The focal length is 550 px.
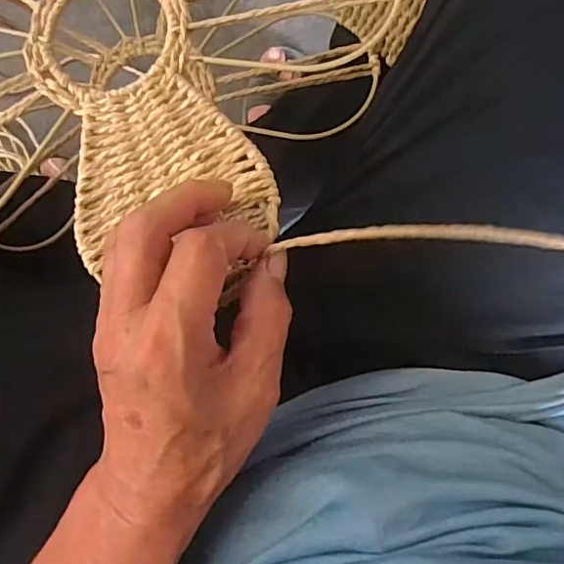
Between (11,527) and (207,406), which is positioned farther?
(11,527)

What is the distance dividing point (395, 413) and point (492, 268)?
0.113 m

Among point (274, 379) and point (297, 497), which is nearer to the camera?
point (274, 379)

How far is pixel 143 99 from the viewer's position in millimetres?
306

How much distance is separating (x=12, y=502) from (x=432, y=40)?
363 millimetres

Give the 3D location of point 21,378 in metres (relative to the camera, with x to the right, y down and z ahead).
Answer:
(-0.160, 0.058, 0.329)

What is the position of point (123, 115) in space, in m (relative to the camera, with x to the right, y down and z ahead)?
(-0.094, -0.098, 0.306)

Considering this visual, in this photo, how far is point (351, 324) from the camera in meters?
0.375

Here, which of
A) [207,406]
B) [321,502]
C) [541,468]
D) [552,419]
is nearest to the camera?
[207,406]

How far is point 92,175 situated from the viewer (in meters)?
0.301

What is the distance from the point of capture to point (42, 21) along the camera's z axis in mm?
312

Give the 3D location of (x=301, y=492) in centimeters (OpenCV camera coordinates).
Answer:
(0.8, 10.3, 29.3)

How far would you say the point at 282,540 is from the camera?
28.3 centimetres

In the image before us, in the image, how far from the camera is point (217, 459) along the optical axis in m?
0.253

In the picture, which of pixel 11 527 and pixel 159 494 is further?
pixel 11 527

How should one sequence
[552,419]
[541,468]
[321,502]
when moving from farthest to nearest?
[552,419], [541,468], [321,502]

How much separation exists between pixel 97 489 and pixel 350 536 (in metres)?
0.120

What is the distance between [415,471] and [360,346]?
0.101 metres

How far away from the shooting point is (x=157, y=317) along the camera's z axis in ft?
0.754

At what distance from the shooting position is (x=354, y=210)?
34.5 centimetres

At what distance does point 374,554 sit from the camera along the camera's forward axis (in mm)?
264

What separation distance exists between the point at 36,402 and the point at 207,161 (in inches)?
6.94

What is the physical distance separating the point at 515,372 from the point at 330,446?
133 millimetres
